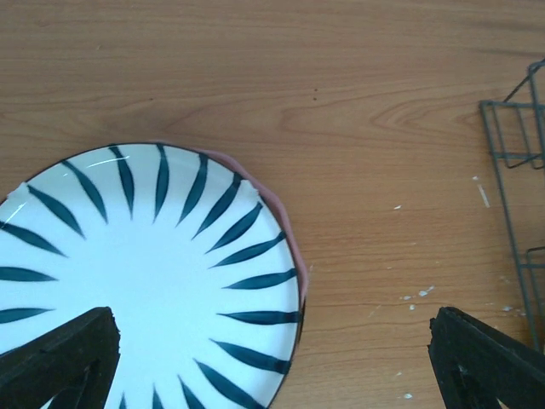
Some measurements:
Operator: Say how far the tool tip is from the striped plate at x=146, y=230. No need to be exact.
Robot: roughly 15 centimetres
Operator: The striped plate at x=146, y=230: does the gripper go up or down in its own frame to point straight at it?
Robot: down
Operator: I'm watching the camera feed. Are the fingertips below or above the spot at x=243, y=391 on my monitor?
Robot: above
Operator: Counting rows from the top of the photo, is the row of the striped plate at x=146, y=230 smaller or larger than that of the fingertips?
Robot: smaller
